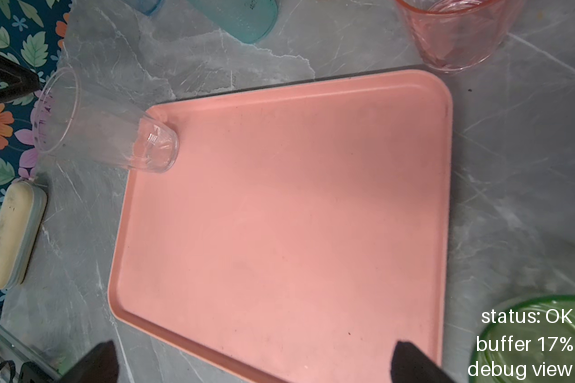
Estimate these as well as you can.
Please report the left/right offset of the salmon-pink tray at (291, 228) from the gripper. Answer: 4.4 cm to the right or so.
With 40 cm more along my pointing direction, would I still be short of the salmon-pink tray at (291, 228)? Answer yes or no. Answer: No
